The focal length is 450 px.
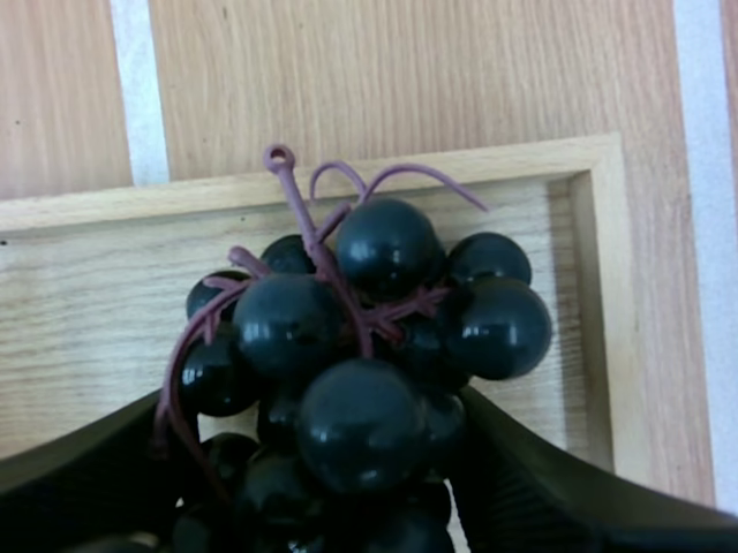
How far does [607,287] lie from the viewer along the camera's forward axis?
107 millimetres

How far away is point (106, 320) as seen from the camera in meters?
0.134

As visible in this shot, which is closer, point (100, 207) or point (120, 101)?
point (100, 207)

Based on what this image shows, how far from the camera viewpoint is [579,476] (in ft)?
0.219

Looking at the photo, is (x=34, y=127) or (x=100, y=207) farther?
(x=34, y=127)

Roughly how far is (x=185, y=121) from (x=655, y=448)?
174 millimetres

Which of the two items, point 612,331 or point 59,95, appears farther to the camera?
point 59,95

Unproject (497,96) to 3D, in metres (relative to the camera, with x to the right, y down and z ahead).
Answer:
(0.037, -0.054, 0.129)

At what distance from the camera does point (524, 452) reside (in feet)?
0.247

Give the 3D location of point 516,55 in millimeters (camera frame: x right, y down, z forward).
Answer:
(42, -65, 128)

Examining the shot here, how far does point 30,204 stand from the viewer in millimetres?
118

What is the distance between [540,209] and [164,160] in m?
0.113

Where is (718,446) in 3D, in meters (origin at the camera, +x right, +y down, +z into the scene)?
(0.102, 0.049, 0.130)

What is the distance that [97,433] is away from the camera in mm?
81

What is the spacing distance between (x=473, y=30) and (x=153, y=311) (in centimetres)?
12.5

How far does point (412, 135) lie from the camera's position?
13.2 centimetres

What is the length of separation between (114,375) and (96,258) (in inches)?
1.41

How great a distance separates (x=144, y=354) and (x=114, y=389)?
0.015 m

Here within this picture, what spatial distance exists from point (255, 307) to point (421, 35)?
0.319 ft

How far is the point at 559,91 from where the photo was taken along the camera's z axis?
12.8 cm

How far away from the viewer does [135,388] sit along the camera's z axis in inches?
5.30
